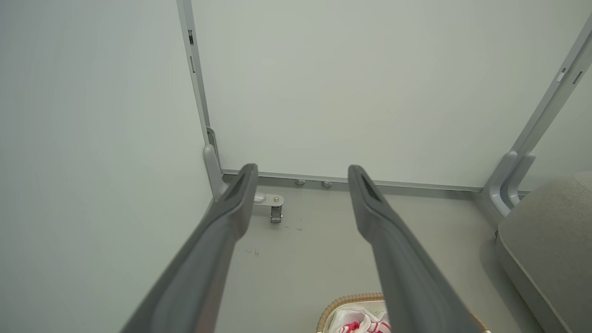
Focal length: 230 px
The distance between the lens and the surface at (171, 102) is 42 cm.
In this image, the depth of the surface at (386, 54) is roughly 55 cm.
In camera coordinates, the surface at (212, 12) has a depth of 51 cm.
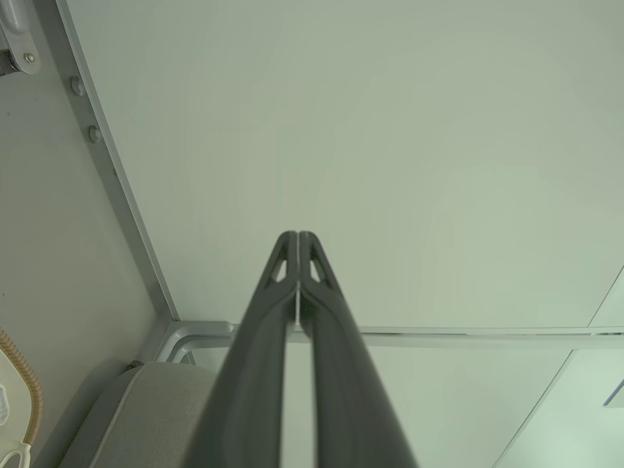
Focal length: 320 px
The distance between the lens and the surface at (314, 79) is 54 cm.
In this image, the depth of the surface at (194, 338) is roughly 96 cm.
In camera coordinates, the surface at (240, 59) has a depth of 52 cm.
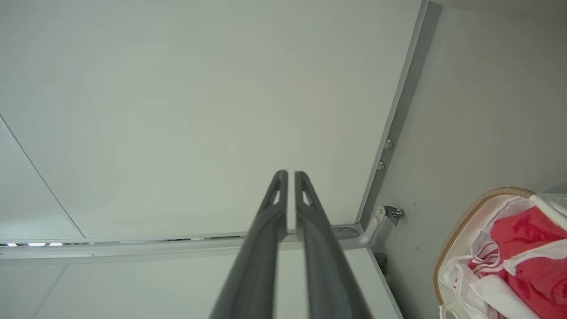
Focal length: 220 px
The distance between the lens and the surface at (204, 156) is 71 cm.
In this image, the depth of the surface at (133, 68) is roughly 55 cm.
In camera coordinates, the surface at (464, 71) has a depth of 51 cm.
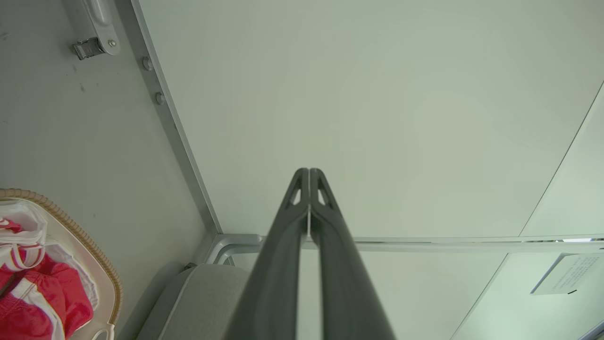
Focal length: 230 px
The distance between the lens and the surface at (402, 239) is 88 cm.
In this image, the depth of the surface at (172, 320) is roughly 54 cm.
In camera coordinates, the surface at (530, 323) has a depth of 113 cm.
